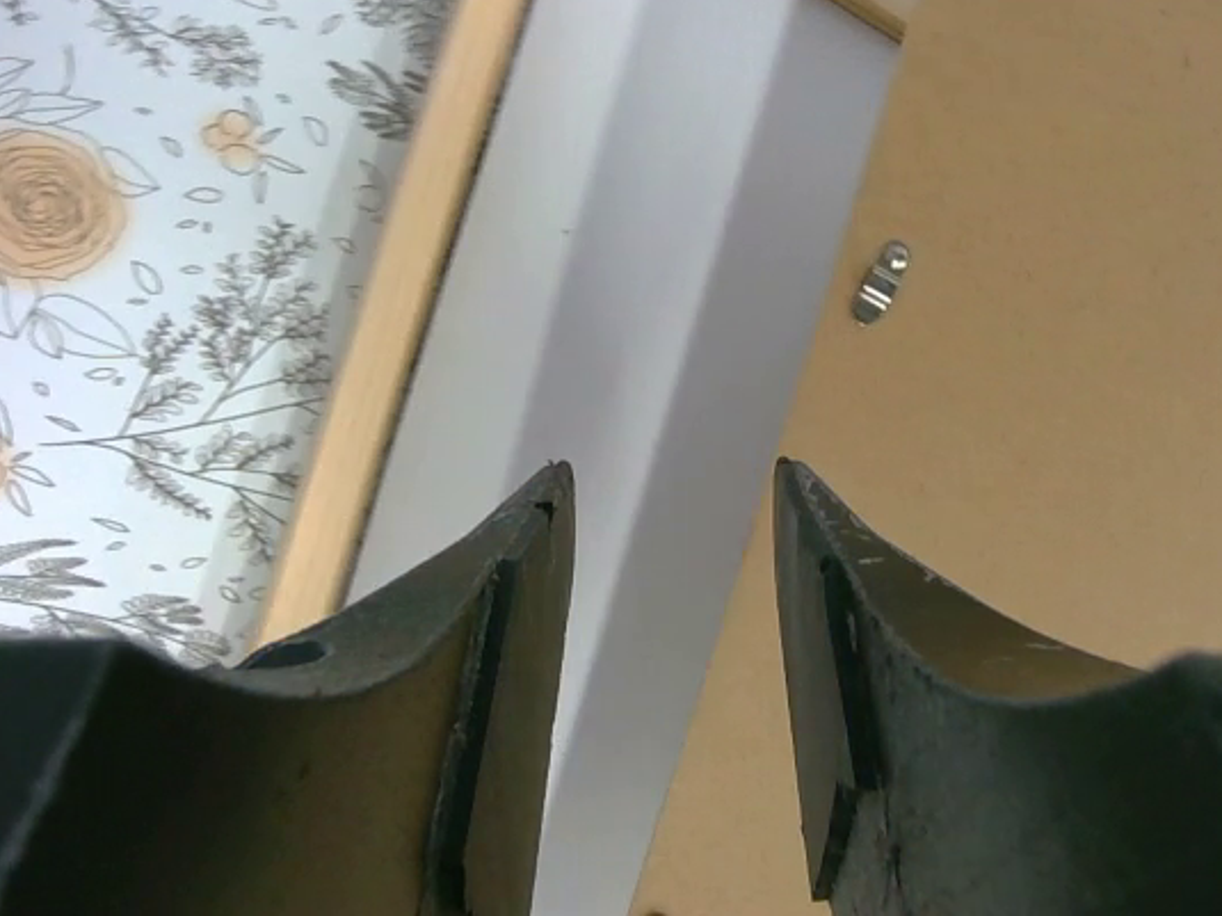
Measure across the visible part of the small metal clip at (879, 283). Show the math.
Actual size ≈ 2.2 cm
Endpoints: (860, 323), (900, 244)
Apparent size = √((900 - 860)² + (323 - 244)²) = 89 px
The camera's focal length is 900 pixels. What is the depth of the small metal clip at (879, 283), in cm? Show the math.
Distance from the camera = focal length · actual size / apparent size = 900 · 2.2 / 89 = 22.2 cm
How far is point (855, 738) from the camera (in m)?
0.08
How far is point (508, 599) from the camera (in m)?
0.09
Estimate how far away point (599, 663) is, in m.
0.32
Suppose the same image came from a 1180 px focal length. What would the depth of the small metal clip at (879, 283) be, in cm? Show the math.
Distance from the camera = focal length · actual size / apparent size = 1180 · 2.2 / 89 = 29.2 cm
